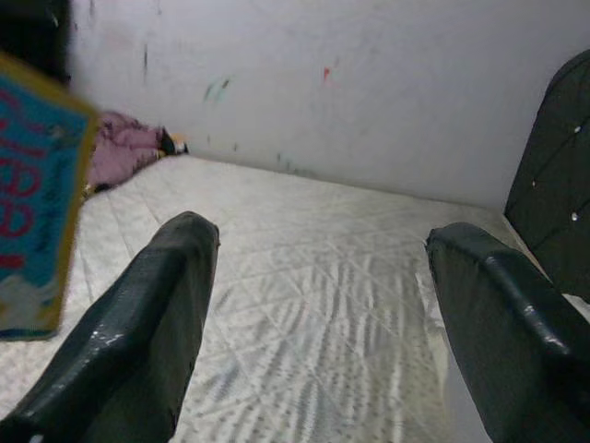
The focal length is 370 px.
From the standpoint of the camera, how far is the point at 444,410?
0.56 metres

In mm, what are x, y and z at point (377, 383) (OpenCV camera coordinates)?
(130, 266, 594)

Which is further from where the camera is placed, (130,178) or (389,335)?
(130,178)

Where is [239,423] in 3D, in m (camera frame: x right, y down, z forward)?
(-0.077, 0.281, 0.506)

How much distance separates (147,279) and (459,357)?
0.07 metres

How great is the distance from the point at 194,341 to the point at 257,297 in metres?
0.69

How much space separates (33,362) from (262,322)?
359mm

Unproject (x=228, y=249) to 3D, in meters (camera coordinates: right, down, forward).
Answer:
(-0.165, 0.080, 0.912)

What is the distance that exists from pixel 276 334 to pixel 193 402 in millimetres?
187

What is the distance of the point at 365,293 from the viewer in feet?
2.64

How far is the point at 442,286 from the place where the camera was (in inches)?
3.79

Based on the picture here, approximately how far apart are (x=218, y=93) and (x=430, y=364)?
4.007ft

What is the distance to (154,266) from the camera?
2.71 inches

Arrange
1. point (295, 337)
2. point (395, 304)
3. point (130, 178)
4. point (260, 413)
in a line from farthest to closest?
point (130, 178) → point (395, 304) → point (295, 337) → point (260, 413)

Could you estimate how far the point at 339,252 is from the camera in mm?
956

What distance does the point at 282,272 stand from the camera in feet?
2.78

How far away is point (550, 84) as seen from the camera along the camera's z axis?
3.724 feet

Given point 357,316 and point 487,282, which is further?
point 357,316

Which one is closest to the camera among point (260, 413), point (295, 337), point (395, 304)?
point (260, 413)

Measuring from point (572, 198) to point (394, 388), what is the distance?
2.184 ft

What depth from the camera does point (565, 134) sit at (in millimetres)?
979

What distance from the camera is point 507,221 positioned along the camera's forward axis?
1.23 meters

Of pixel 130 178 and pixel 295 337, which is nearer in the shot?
pixel 295 337
